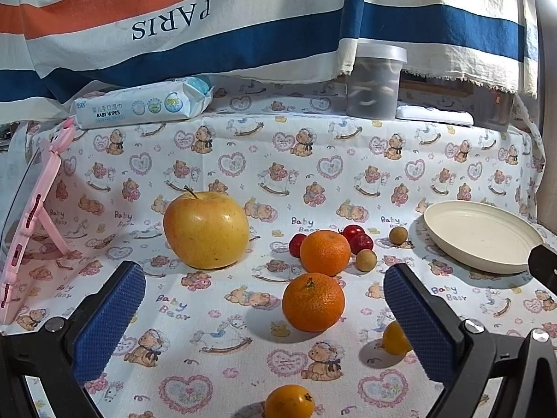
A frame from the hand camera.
the large yellow apple width (real) = 3.4 in
the mandarin near <323, 251> vs the baby wipes pack nearer = the mandarin
the large yellow apple depth estimate = 10.4 in
